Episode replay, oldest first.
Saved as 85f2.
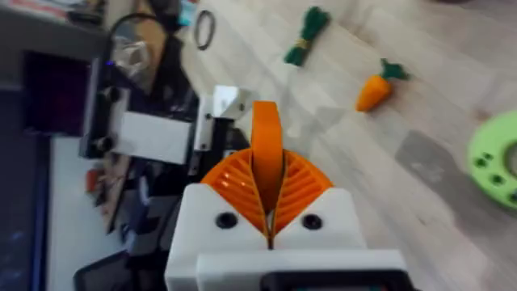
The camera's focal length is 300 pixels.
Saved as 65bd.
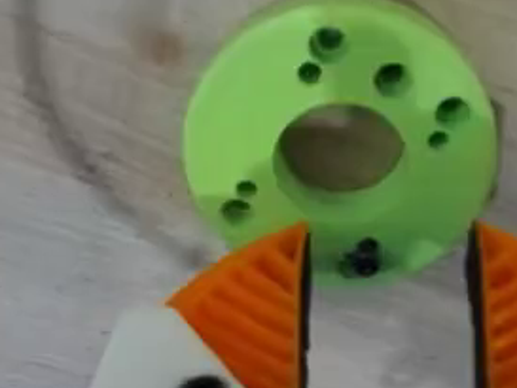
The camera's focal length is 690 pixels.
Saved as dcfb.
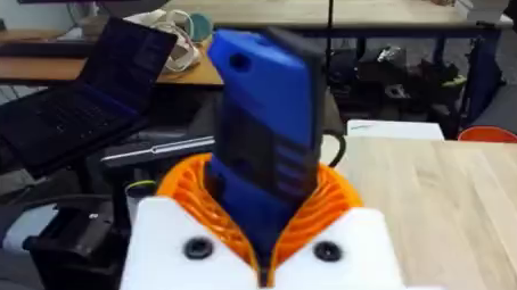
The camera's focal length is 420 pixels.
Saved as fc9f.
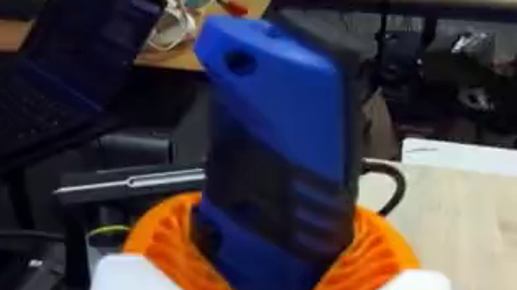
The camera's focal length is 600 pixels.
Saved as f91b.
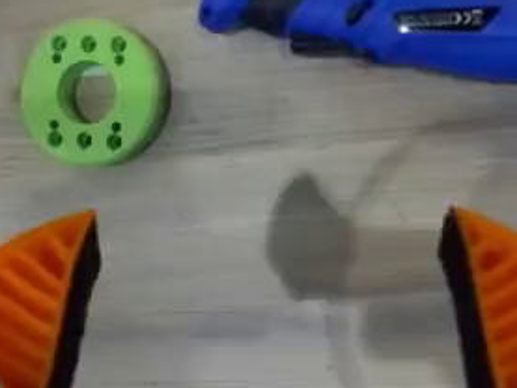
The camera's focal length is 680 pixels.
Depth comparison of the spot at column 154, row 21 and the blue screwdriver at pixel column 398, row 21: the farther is the spot at column 154, row 21.
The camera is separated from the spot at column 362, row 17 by 0.35 m.
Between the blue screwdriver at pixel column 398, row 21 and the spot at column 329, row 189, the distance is 0.10 m.
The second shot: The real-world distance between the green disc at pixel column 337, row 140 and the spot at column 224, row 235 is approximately 0.04 m.
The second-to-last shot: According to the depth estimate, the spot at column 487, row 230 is 0.73 m from the camera.
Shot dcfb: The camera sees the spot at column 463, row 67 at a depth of 3.20 m.
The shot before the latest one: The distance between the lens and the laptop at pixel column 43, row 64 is 1.05 m.
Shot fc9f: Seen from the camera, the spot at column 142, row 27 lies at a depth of 0.93 m.
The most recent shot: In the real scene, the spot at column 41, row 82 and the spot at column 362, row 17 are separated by 0.19 m, point to point.
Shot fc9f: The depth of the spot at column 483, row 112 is 2.59 m.
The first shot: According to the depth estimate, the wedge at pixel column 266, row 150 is 0.18 m from the camera.
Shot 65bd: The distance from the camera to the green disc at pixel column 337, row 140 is 0.21 m.
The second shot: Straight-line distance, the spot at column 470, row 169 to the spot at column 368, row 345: 0.09 m.
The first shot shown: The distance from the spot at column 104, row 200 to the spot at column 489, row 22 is 2.40 m.
